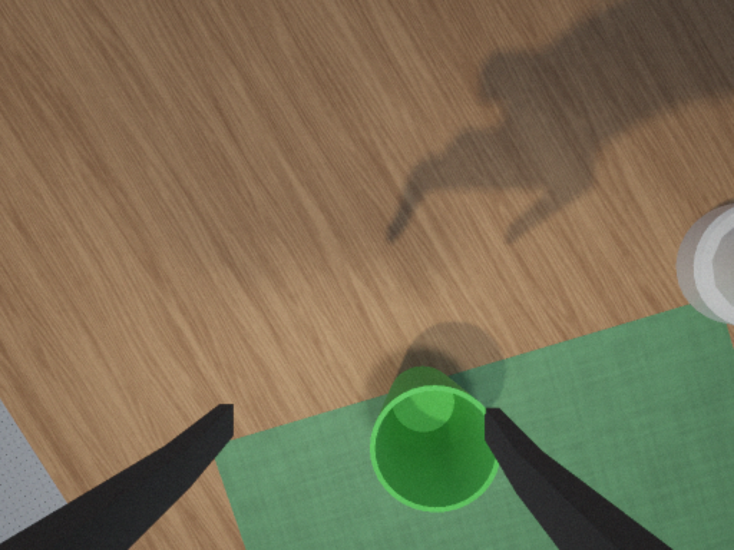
* **the cup at column 432, row 443 depth estimate (m):** 0.303
* **the cup at column 432, row 443 → the surface at column 108, row 195 length (m):** 0.314
* **range to the surface at column 406, row 428 (m):** 0.316
* **camera range to the surface at column 337, row 272 (m):** 0.318
* **depth of the surface at column 430, row 312 (m):** 0.316
* **the surface at column 283, row 544 depth estimate (m):** 0.333
* **the surface at column 5, row 460 depth (m):** 1.319
* **line length the surface at column 337, row 272 to the surface at column 283, row 544 (m):** 0.226
